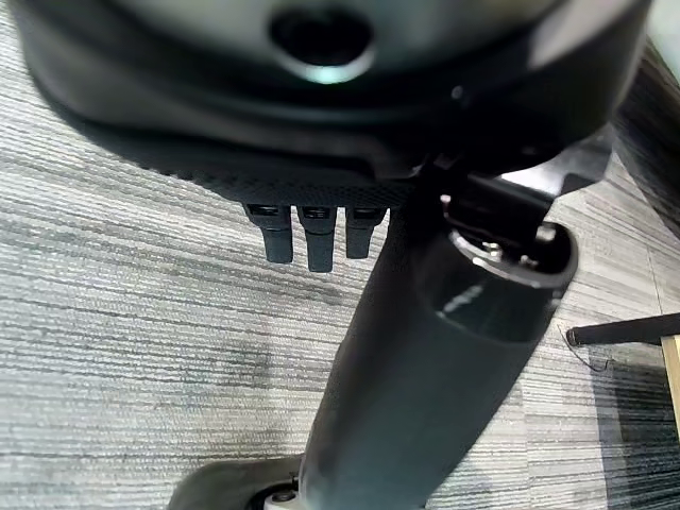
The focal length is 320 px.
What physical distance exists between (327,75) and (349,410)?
0.062m

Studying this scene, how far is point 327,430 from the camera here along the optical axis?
74mm

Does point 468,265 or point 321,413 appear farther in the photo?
point 321,413

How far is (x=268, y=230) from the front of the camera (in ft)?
0.542

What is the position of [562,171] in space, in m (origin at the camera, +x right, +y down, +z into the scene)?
(0.038, -0.018, 0.059)

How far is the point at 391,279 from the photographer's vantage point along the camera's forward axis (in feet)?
0.197

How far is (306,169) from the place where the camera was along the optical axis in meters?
0.063

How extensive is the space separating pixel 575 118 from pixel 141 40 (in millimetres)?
64

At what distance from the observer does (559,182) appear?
0.058 metres

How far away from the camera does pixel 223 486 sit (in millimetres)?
192

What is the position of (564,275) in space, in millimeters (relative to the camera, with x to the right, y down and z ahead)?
(35, 1, 55)

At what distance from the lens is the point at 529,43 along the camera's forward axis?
4.3 centimetres

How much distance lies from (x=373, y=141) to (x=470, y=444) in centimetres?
6.1

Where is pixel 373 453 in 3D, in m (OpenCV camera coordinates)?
(0.004, 0.039, 0.068)

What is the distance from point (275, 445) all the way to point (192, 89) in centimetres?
24.8

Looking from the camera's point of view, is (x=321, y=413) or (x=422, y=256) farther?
(x=321, y=413)

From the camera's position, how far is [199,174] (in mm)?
66

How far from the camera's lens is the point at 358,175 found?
6.5 cm

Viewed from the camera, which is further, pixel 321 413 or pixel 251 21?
pixel 321 413
